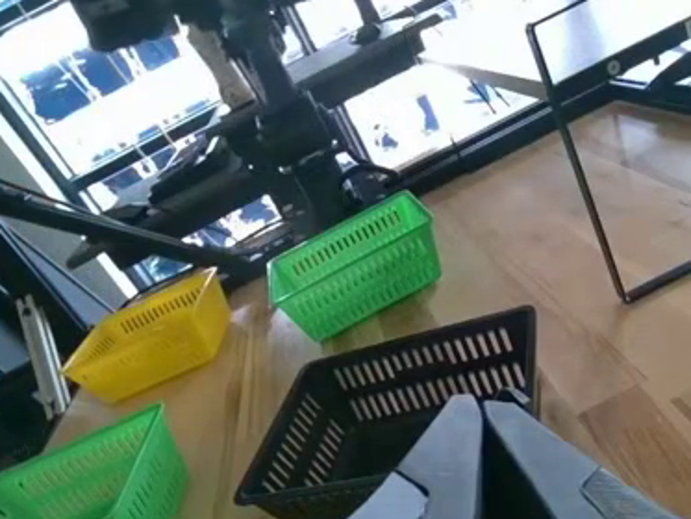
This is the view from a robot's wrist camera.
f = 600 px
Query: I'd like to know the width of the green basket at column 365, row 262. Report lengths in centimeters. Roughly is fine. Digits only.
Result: 14
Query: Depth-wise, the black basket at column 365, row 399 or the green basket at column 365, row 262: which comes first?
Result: black basket
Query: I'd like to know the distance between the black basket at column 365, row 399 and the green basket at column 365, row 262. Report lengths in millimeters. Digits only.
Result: 157
